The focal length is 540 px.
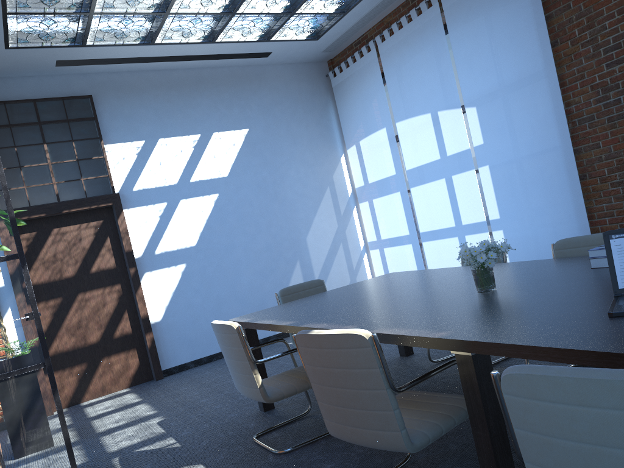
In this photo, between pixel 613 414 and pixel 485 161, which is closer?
pixel 613 414

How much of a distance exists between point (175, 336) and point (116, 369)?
2.67 ft

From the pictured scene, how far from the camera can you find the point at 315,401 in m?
4.50

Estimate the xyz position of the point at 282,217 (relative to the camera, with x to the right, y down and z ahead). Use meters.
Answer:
(-0.44, -0.57, 7.98)

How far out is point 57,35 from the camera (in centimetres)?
569

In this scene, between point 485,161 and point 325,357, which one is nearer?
point 325,357

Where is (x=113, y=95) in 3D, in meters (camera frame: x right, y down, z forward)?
(-2.56, -2.06, 6.98)

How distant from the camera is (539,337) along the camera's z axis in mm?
1911

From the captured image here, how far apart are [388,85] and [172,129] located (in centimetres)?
299

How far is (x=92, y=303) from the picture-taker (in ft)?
22.1

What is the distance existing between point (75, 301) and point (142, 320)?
0.83 metres

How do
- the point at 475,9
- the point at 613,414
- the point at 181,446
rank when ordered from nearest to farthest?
the point at 613,414 < the point at 181,446 < the point at 475,9

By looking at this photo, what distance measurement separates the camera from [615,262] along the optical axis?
2.18m

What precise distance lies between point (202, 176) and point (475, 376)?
5894mm

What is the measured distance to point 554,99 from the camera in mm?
5267

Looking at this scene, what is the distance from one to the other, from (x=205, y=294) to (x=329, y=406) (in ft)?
16.6

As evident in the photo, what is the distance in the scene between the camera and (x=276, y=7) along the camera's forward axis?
6.22 meters

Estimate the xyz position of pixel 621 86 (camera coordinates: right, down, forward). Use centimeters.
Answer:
(274, -149, 478)

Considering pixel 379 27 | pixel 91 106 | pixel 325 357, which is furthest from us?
pixel 379 27

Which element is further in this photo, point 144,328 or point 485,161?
point 144,328

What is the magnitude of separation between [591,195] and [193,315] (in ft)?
16.2

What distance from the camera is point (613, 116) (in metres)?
4.89

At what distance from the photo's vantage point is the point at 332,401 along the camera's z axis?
8.16 feet
